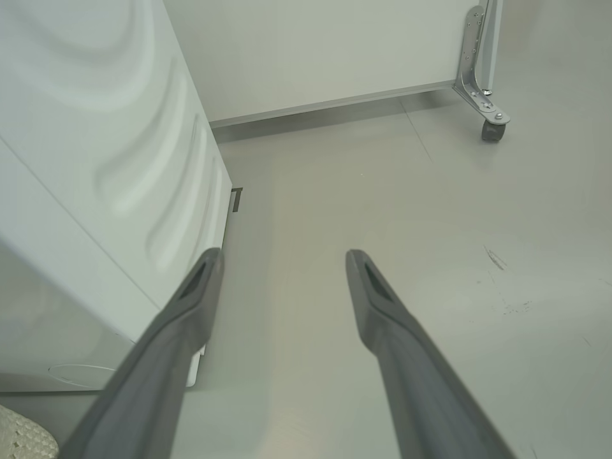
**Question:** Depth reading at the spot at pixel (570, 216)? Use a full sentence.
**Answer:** From where the picture was taken, the spot at pixel (570, 216) is about 538 mm away.

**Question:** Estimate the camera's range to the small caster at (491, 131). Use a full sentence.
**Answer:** From the lens, the small caster at (491, 131) is about 677 mm away.

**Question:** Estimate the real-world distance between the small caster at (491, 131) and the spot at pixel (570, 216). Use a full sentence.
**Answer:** distance from the small caster at (491, 131) to the spot at pixel (570, 216) is roughly 232 mm

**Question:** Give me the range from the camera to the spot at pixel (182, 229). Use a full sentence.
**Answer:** The camera is separated from the spot at pixel (182, 229) by 405 mm.

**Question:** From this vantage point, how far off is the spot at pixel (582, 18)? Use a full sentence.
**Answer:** The spot at pixel (582, 18) is at a depth of 1085 mm.

